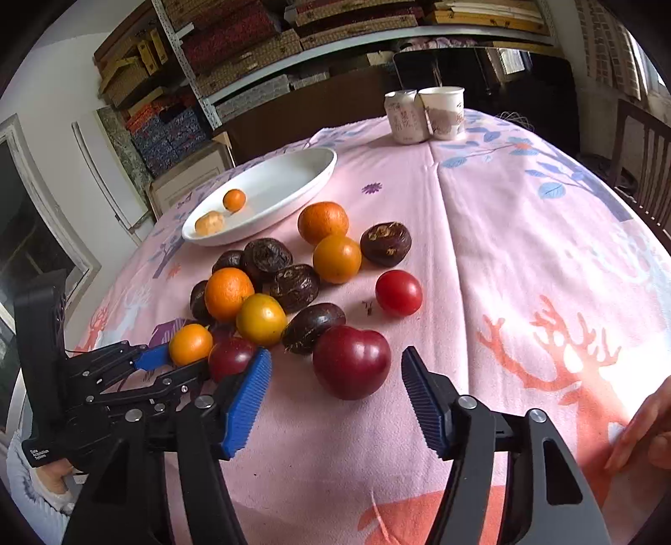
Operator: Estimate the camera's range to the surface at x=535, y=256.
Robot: I'd estimate 151 mm.
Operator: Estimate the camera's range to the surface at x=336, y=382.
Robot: I'd estimate 120 mm.
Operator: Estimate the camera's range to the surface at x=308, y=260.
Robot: I'd estimate 236 mm.
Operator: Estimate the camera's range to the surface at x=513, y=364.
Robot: I'd estimate 113 mm.
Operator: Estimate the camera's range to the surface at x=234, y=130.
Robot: I'd estimate 1041 mm.
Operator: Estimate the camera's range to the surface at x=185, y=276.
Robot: I'd estimate 304 mm.
